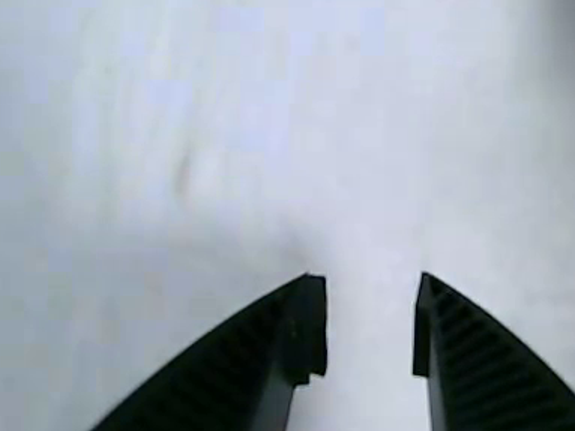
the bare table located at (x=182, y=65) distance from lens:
0.18 m
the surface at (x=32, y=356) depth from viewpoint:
0.17 m
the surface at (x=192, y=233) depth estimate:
0.17 m
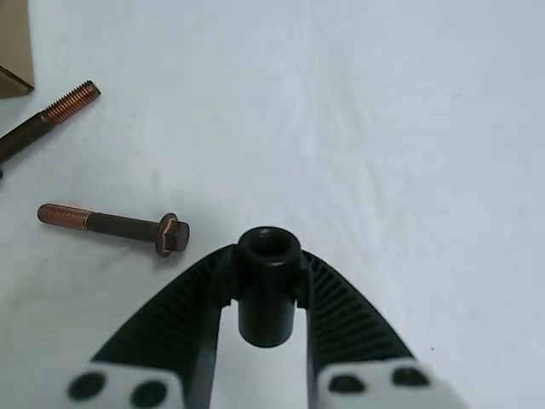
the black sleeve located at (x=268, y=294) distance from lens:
0.12 m
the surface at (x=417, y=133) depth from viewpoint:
0.18 m
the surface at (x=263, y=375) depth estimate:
0.18 m
